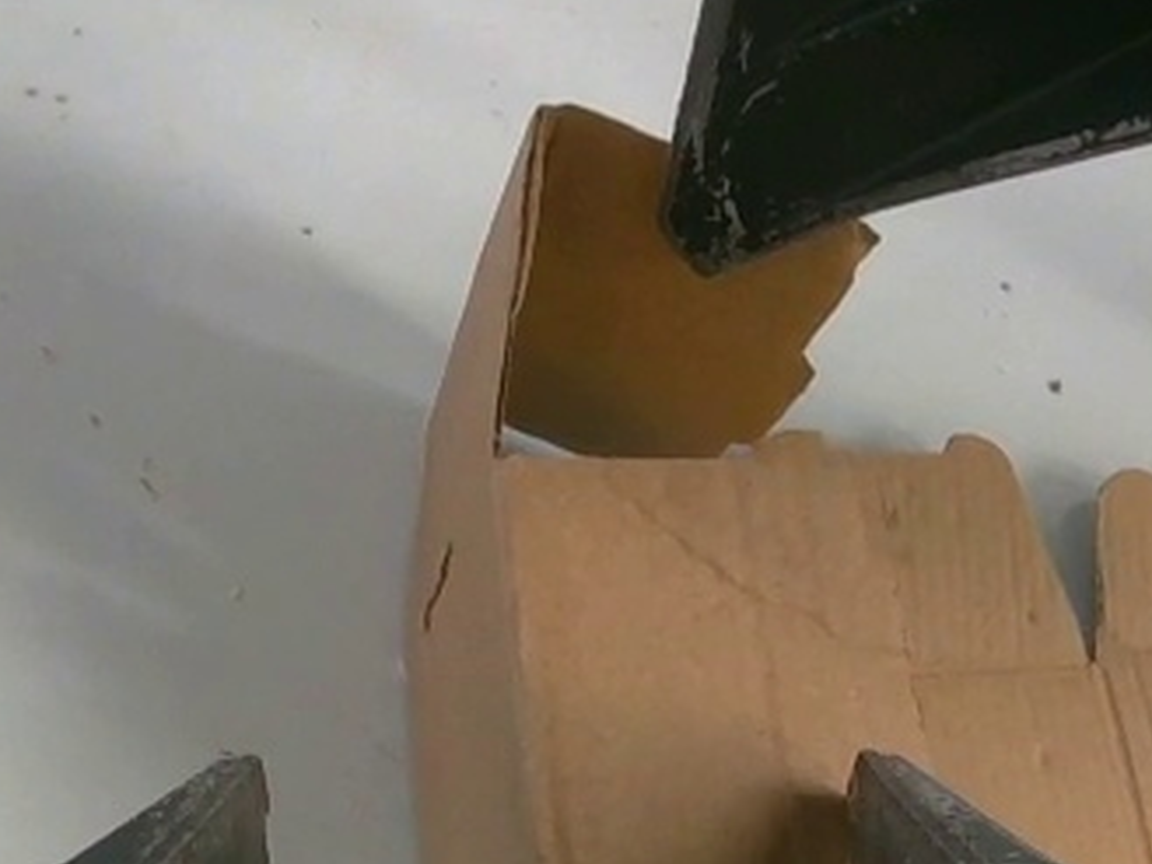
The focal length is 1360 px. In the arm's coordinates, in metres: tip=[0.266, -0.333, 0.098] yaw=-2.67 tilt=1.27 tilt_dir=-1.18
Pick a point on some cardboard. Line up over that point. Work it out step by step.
Cardboard: pixel (674, 624)
Spot straight below the gripper: (555, 761)
Offset right in the image ~ 0.014 m
Offset up in the image ~ 0.016 m
Image right, in the arm's axes = (cos(yaw), sin(yaw)) = (cos(-2.67), sin(-2.67)) = (-0.891, -0.454)
Image up, in the arm's axes = (-sin(yaw), cos(yaw)) = (0.454, -0.891)
Move = offset right * image right + offset up * image up = 0.014 * (-0.891, -0.454) + 0.016 * (0.454, -0.891) = (-0.005, -0.021) m
New position = tip + move = (0.266, -0.333) + (-0.005, -0.021) = (0.261, -0.354) m
Length of the move = sqrt((-0.005)**2 + (-0.021)**2) = 0.022 m
Lined up already (within 0.02 m)? 0.022 >= 0.02, so no
